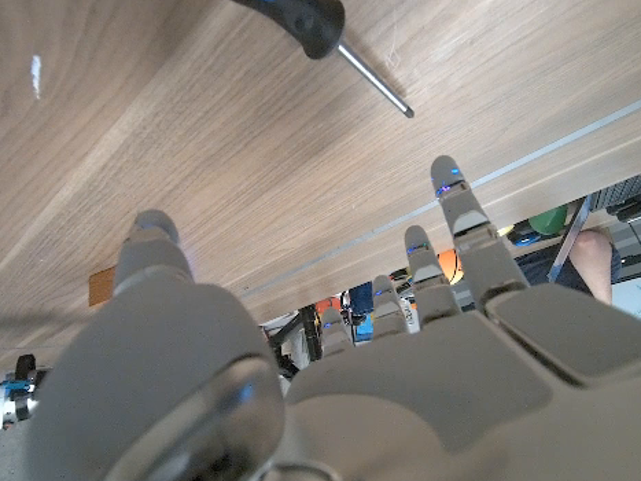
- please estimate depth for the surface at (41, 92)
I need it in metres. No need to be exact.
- 0.18 m
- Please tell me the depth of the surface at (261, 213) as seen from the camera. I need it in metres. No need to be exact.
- 0.35 m
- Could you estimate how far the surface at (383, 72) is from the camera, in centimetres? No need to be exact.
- 22 cm
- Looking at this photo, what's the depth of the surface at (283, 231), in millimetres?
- 404 mm
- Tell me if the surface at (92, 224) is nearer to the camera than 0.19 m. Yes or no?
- No
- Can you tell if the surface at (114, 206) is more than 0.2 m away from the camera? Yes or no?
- Yes
